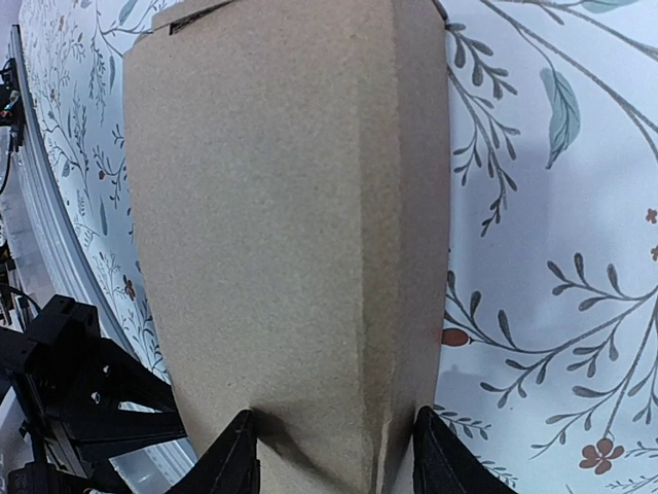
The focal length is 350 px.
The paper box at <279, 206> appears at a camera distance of 7cm.
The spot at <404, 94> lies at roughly 6cm from the camera.
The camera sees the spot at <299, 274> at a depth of 7cm.
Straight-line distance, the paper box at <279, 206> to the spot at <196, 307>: 4cm.
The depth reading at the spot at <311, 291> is 7cm.
